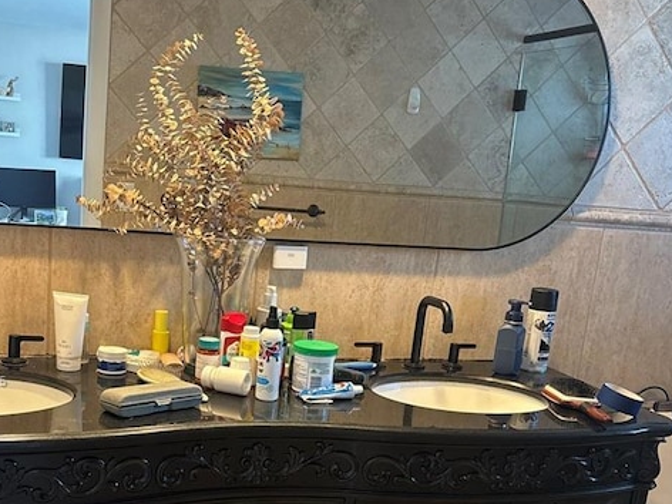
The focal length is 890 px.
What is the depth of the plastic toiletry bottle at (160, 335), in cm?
203.7
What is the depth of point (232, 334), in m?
1.92
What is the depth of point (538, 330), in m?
2.19
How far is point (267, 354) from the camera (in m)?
1.77
